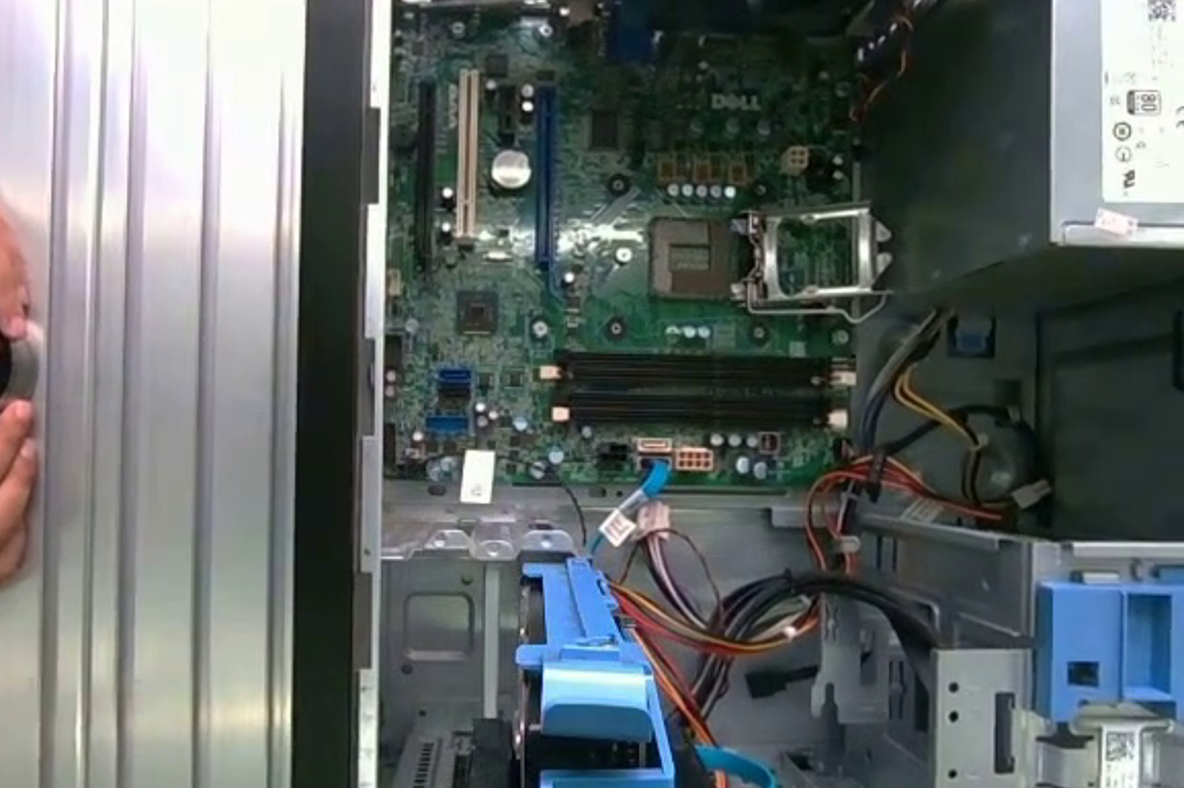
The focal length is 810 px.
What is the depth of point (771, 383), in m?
0.419
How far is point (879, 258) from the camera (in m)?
0.400
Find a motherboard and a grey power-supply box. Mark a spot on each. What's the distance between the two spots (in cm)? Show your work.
Motherboard: pixel (580, 174), depth ≈ 42.2 cm
Grey power-supply box: pixel (1027, 136), depth ≈ 29.7 cm
Gap in the image plane ≈ 16.0 cm
Depth gap = 42.2 - 29.7 = 12.5 cm
Total distance = √(gap in the image plane² + depth gap²) = √(16.0² + 12.5²) = 20.3 cm
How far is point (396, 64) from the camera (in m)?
0.418
